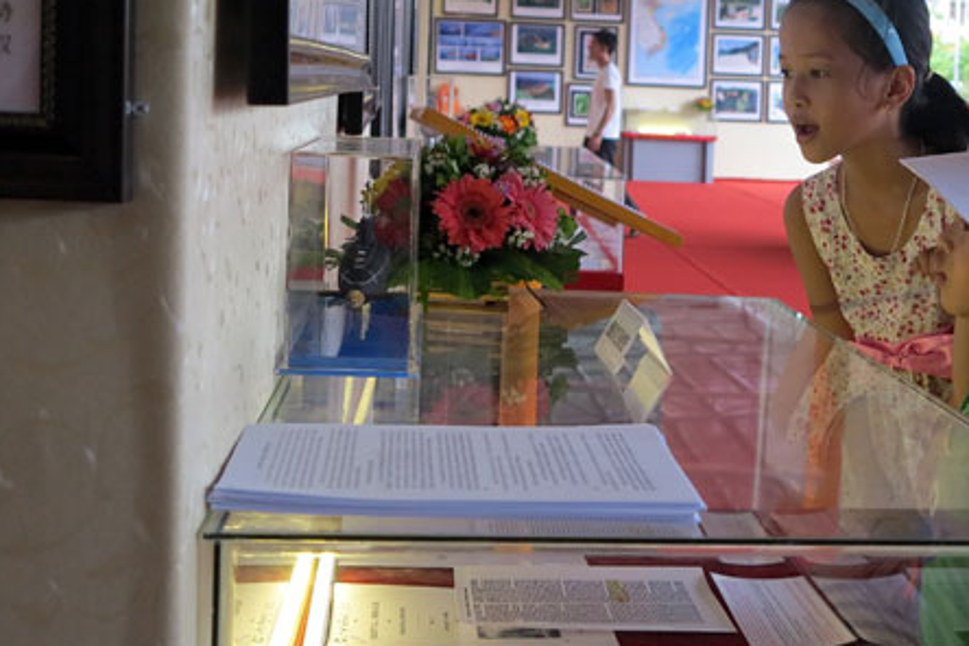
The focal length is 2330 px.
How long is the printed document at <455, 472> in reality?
~332mm

